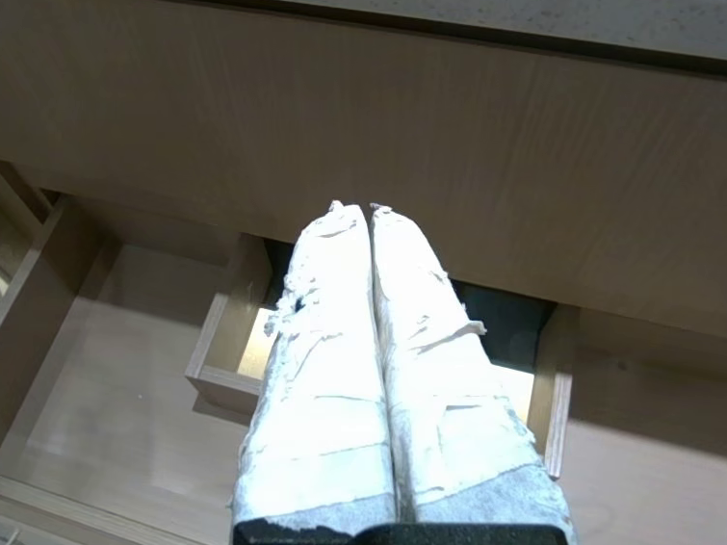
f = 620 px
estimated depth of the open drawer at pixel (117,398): 767 millimeters
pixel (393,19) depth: 387 millimeters
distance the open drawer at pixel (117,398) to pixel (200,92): 451 millimeters
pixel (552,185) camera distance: 480 millimeters
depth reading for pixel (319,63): 424 millimeters
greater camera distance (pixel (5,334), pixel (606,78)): pixel (5,334)
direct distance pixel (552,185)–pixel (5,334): 621 millimeters
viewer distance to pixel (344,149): 502 millimeters
